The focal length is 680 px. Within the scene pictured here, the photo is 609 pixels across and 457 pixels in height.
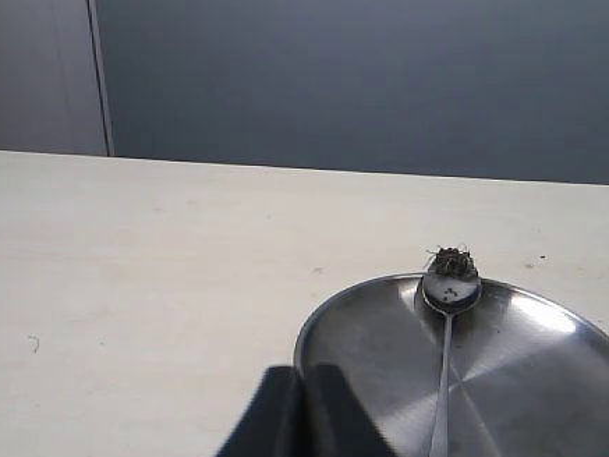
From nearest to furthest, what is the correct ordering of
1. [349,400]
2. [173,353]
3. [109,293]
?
[349,400], [173,353], [109,293]

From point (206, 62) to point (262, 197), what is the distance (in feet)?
1.339

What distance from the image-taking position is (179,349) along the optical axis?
1.437 feet

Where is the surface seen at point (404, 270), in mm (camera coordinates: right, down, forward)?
(77, 33, 530)

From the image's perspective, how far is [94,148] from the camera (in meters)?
1.073

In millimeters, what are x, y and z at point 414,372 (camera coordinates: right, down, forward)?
(67, 88, 420)

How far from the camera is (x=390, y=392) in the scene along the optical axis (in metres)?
0.403

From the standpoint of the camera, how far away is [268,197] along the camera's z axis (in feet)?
2.099

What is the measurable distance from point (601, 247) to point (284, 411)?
53.8cm

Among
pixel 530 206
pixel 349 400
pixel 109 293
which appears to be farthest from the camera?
pixel 530 206

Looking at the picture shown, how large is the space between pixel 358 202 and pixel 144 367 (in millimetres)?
282

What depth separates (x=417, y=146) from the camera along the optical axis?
99.9 centimetres

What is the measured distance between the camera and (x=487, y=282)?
0.483m

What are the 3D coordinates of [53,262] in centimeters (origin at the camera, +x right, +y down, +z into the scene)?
(-19.2, 2.6, 52.4)

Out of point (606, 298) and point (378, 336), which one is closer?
point (378, 336)

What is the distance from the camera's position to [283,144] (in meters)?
1.021

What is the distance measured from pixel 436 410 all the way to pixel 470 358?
0.056 m

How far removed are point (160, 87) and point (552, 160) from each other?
0.573 metres

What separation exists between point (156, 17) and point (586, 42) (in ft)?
1.891

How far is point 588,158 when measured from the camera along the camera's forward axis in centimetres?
98.0

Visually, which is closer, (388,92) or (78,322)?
(78,322)

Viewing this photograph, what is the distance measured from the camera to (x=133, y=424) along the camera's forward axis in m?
0.378
